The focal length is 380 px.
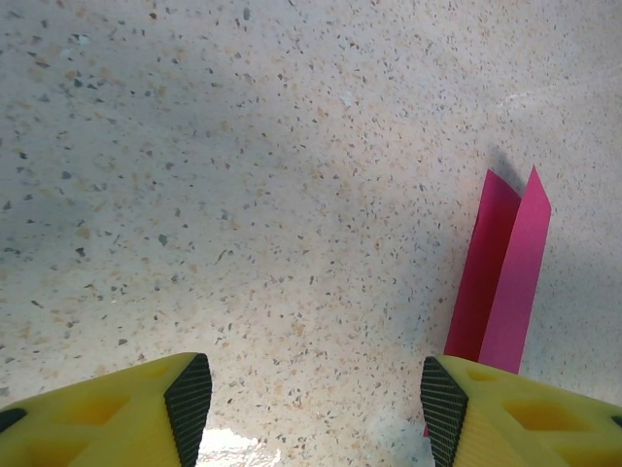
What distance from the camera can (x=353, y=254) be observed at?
0.202 metres

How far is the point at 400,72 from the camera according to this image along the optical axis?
0.224 meters

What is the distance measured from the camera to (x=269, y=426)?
0.173 meters

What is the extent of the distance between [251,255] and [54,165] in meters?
0.080

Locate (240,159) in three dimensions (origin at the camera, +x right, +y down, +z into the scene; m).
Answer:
(-0.031, -0.032, 0.165)

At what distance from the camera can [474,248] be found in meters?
0.267

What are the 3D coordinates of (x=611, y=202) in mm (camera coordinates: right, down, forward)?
(342, -34, 426)

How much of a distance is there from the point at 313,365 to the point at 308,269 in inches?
1.89

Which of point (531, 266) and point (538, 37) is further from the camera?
point (538, 37)

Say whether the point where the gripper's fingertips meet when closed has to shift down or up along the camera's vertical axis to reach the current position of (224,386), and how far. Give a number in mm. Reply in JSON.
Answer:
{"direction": "down", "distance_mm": 31}

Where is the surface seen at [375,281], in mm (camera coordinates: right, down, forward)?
(36, 27, 211)

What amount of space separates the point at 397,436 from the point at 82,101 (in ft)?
0.753

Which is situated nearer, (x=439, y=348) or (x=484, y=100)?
(x=439, y=348)

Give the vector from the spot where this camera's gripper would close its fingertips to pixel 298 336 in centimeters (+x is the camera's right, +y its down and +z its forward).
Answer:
(-0.7, 1.5, 8.9)

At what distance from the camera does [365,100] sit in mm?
208

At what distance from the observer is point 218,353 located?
15.9cm

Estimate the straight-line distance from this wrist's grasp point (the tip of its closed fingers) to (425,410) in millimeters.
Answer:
28

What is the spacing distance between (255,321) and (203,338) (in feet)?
0.078

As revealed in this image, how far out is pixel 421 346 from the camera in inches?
9.20

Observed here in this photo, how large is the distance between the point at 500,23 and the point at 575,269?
24.2cm

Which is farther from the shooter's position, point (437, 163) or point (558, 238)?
point (558, 238)

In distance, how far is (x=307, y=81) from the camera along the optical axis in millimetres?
186

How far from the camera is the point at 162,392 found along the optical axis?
0.069 m

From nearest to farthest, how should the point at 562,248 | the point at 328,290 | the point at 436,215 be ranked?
the point at 328,290, the point at 436,215, the point at 562,248

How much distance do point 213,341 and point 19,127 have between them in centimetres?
10.2

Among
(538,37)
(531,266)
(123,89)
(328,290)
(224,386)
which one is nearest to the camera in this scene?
(123,89)

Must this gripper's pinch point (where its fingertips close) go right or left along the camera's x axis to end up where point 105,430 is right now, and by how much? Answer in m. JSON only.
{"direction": "left", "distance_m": 0.033}
